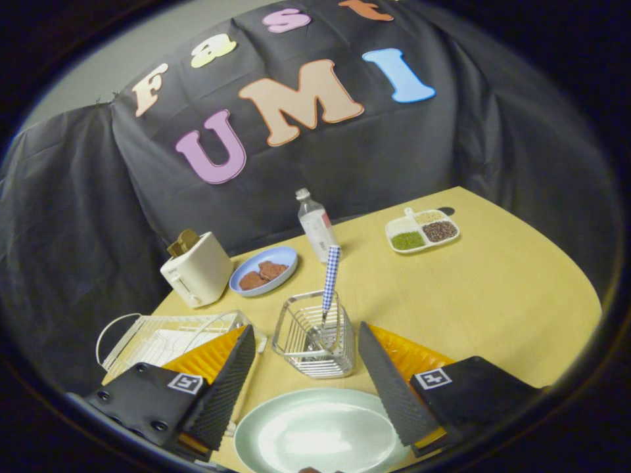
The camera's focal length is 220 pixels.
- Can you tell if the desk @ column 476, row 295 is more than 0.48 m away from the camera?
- Nope
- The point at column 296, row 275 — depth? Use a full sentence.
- Along the camera's viewing axis, the point at column 296, row 275 is 0.502 m out.
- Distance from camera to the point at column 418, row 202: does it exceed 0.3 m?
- Yep
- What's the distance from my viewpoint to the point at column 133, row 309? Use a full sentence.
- The point at column 133, row 309 has a depth from the camera of 0.591 m.
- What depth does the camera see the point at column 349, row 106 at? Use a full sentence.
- The point at column 349, row 106 appears at a camera distance of 0.605 m.
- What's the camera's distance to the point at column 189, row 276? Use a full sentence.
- The distance from the camera to the point at column 189, row 276 comes out to 0.479 m.
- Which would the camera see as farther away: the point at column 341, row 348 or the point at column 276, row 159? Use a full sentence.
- Of the two, the point at column 341, row 348 and the point at column 276, row 159, the farther is the point at column 276, row 159.
